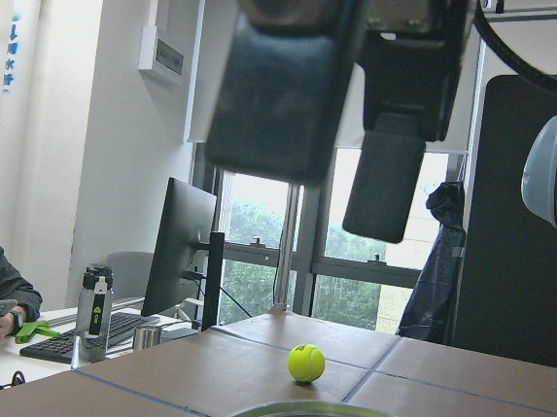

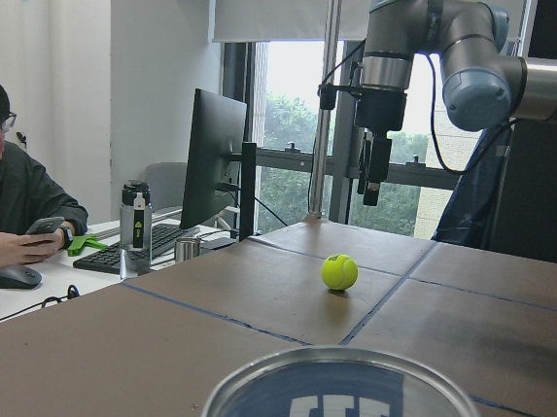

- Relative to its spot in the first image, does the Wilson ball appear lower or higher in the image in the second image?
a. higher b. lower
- a.
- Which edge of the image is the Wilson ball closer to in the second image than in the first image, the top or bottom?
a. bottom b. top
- b.
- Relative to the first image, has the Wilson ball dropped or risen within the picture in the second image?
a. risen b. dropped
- a.
